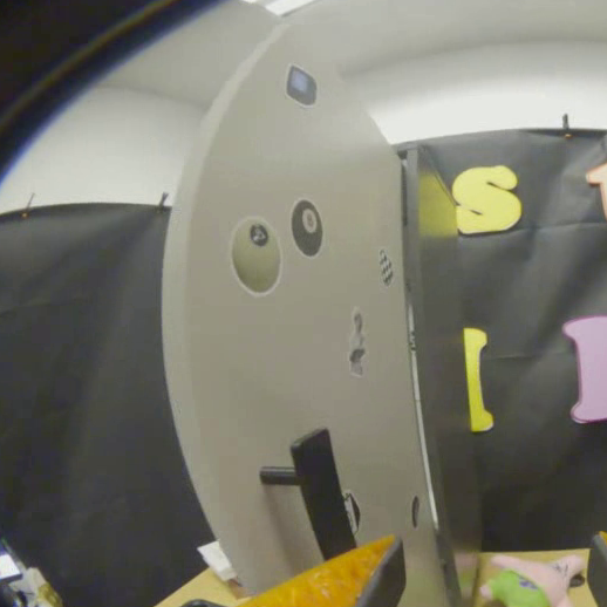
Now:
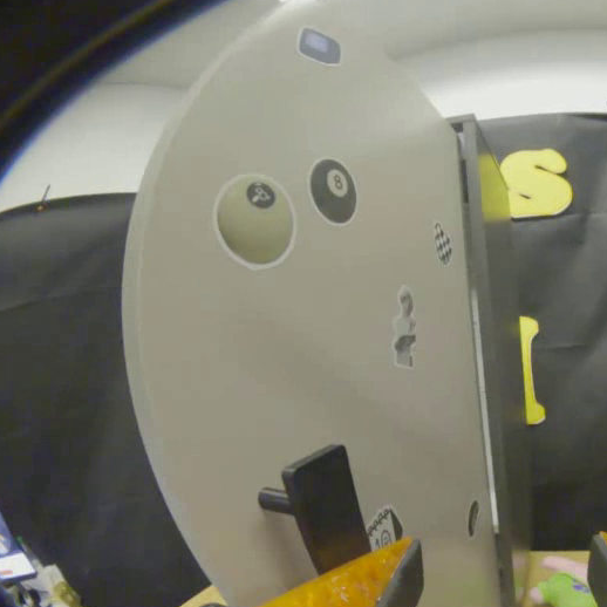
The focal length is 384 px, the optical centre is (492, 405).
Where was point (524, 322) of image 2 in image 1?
[470, 334]
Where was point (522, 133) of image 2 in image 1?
[475, 149]
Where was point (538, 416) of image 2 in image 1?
[485, 423]
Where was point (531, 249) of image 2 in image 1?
[479, 263]
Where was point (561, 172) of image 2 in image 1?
[512, 188]
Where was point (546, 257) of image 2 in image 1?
[494, 271]
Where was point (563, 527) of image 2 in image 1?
[511, 529]
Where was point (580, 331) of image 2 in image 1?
[526, 341]
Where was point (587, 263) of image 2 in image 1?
[533, 276]
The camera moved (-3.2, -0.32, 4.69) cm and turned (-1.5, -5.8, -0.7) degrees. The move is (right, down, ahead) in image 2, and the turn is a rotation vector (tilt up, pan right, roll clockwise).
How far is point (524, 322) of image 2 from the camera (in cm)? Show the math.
In image 1: (470, 334)
Lens distortion: too large to triangulate
Estimated depth ≈ 95.9 cm
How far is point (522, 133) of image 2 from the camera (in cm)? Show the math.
In image 1: (475, 149)
Lens distortion: too large to triangulate
Estimated depth ≈ 85.4 cm
